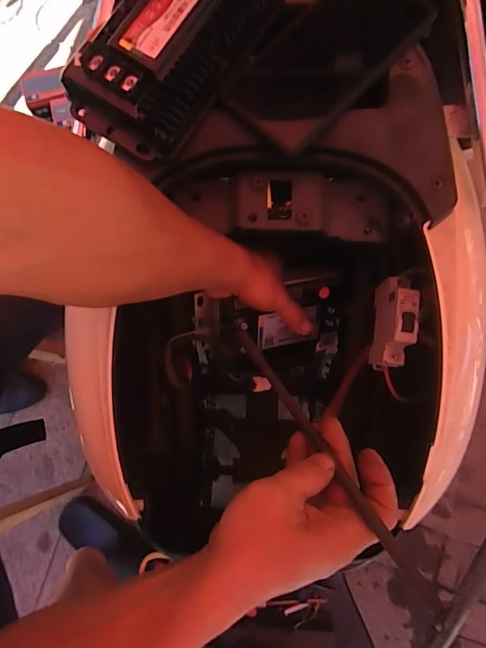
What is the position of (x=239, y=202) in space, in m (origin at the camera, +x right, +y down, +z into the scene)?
(-0.003, -0.097, 0.335)

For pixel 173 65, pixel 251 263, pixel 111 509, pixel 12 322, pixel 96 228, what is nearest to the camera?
pixel 96 228

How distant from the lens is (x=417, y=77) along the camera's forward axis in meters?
0.320

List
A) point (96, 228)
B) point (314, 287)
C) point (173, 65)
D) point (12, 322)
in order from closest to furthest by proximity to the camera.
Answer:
point (96, 228), point (173, 65), point (314, 287), point (12, 322)

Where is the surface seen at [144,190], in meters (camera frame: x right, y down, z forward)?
(-0.054, -0.073, 0.230)

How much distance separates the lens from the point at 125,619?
250 millimetres

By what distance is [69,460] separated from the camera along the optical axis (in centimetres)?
93.4

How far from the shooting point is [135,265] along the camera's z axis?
24.2 centimetres

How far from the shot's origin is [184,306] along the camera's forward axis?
54.2 cm

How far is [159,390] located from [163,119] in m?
0.364

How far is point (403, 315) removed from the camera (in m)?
0.337

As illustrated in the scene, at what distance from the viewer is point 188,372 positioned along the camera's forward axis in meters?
0.482

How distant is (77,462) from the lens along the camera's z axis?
935mm

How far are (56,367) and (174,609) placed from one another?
80.4 cm

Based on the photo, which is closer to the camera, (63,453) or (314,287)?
(314,287)

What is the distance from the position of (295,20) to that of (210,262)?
19.4 centimetres

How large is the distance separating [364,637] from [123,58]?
0.714 metres

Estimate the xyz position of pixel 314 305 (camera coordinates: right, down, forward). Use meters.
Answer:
(0.077, -0.020, 0.451)

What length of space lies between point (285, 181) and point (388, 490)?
23.8 centimetres

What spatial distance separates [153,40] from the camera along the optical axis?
28.1 cm

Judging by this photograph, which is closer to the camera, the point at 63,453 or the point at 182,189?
the point at 182,189

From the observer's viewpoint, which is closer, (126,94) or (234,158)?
(126,94)

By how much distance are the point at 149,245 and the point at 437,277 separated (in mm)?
214
